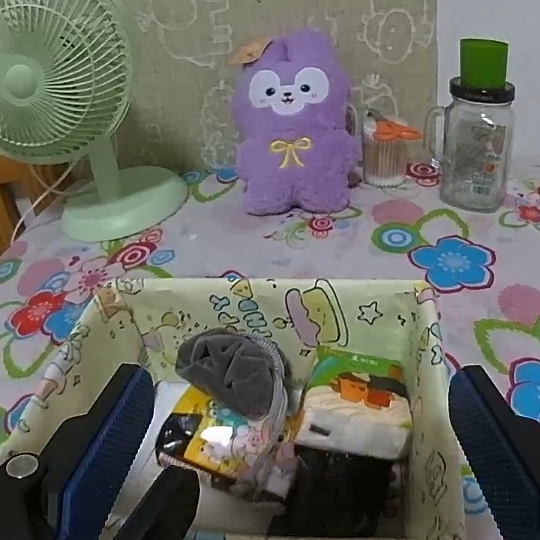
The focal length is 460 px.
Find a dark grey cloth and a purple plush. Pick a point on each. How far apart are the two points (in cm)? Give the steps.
Dark grey cloth: at (218, 360), depth: about 22.3 cm
Purple plush: at (297, 154), depth: about 48.7 cm
Offset in the image plane: about 16.2 cm
Depth offset = 48.7 - 22.3 = 26.4 cm
Distance = sqrt(offset in the image plane^2 + depth offset^2) = sqrt(16.2^2 + 26.4^2) = 31.0 cm
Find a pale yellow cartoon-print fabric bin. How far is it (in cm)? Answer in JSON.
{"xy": [135, 319], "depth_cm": 27.9}
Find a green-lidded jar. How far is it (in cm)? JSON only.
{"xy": [472, 154], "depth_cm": 45.8}
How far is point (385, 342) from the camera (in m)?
0.263
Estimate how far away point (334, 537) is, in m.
0.184
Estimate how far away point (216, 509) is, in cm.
20.7
